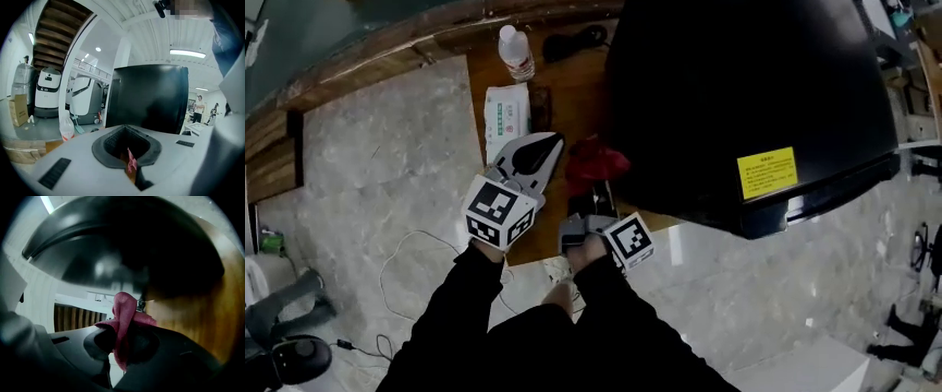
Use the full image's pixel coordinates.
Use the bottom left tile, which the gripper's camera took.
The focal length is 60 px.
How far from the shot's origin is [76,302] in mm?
1082

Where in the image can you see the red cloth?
(124, 311)

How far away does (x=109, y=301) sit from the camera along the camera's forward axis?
4.781 ft

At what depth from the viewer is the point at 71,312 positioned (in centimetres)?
164.4
